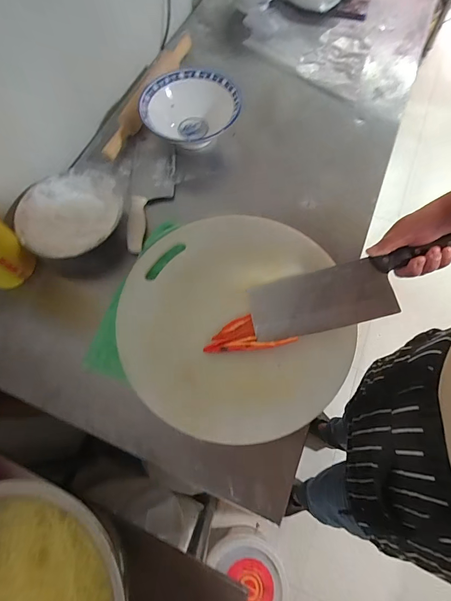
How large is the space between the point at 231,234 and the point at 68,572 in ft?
1.68

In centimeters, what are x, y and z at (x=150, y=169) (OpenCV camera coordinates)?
(-15.0, -26.1, 63.4)

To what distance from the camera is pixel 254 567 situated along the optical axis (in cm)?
90.9

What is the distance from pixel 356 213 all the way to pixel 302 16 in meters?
0.62

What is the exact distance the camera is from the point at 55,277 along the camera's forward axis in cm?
57.1

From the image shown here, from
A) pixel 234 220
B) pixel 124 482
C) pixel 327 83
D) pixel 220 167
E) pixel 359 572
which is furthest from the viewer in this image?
pixel 359 572

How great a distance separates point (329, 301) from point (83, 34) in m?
0.94

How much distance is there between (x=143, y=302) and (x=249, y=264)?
7.51 inches

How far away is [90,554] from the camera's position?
0.37 m

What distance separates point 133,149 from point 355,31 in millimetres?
681

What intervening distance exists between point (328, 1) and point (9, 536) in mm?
1268

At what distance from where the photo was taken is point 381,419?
425 mm

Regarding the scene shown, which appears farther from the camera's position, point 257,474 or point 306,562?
point 306,562

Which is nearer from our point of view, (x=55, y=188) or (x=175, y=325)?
(x=175, y=325)

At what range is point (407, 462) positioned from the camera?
365 mm

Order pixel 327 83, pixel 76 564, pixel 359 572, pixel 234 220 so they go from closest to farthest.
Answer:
pixel 76 564, pixel 234 220, pixel 327 83, pixel 359 572

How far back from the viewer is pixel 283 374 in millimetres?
455

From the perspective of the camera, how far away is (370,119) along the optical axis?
69.2 cm

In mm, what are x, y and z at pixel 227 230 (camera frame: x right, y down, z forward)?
(4, -127, 570)

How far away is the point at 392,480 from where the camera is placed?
0.41 meters

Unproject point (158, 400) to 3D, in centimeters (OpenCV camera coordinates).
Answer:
(-9.3, 13.9, 44.1)

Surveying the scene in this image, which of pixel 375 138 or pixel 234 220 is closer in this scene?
pixel 234 220

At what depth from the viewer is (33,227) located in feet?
1.76
